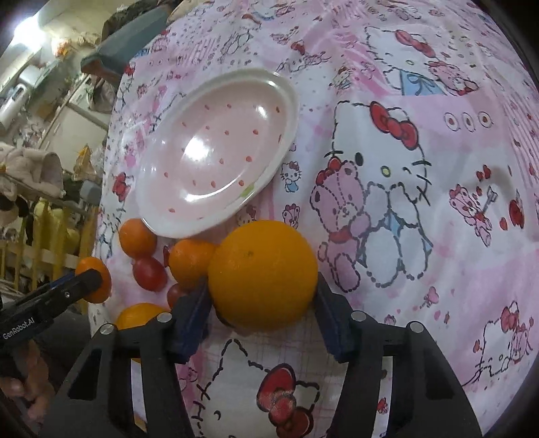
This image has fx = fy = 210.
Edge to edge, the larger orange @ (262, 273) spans 5.7 centimetres.
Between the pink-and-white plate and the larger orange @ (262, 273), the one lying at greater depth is the pink-and-white plate.
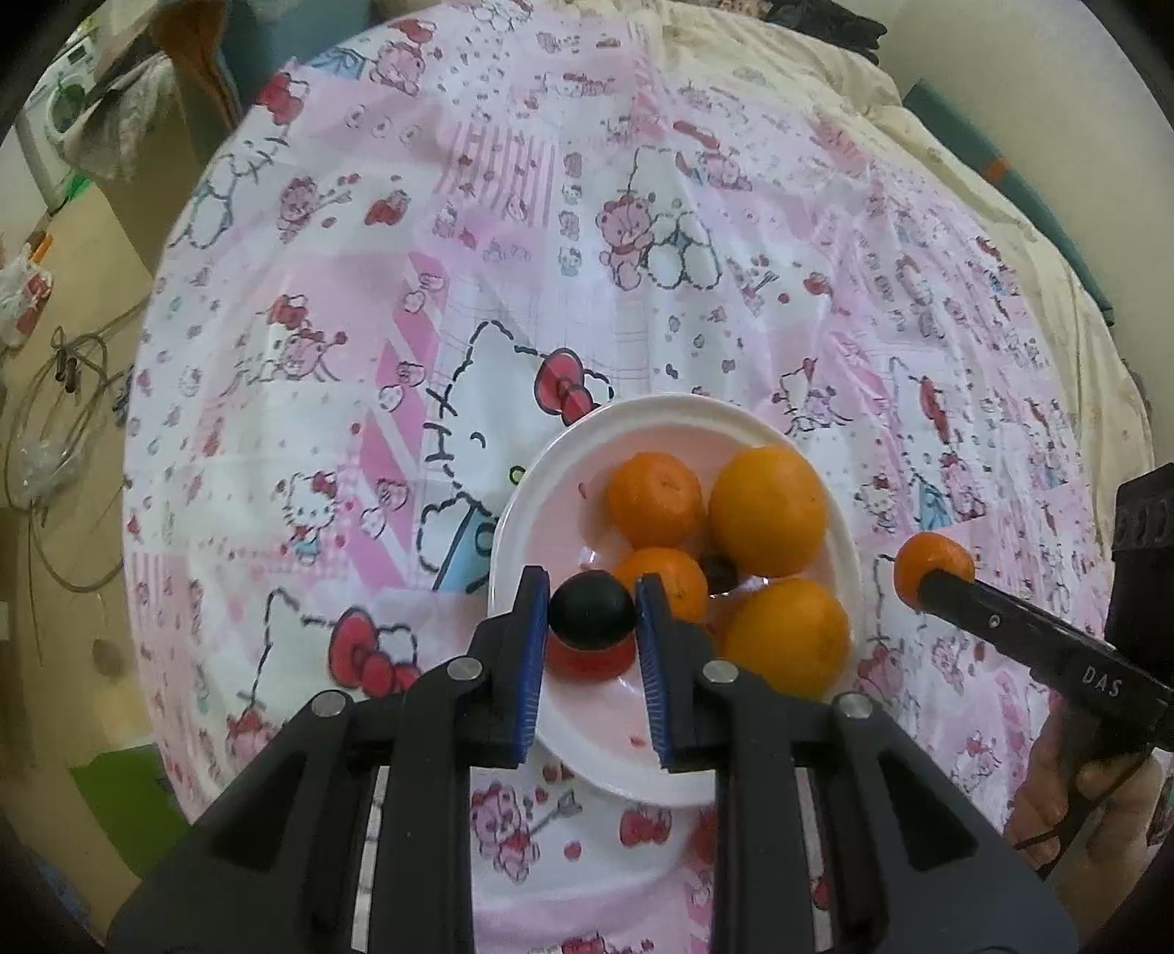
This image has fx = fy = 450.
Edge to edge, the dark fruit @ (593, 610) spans 2.2 centimetres.
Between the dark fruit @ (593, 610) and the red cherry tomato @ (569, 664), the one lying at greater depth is the red cherry tomato.
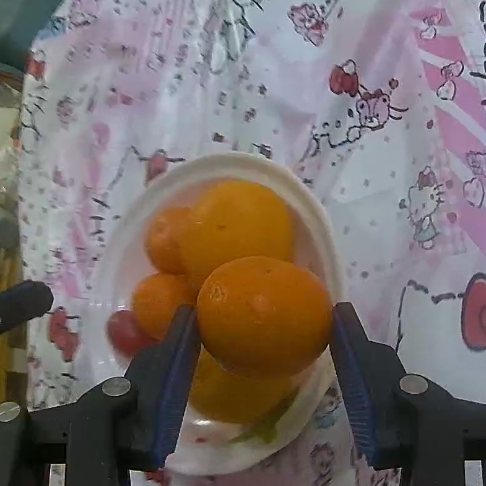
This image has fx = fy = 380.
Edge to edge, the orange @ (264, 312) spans 4.0 centimetres.
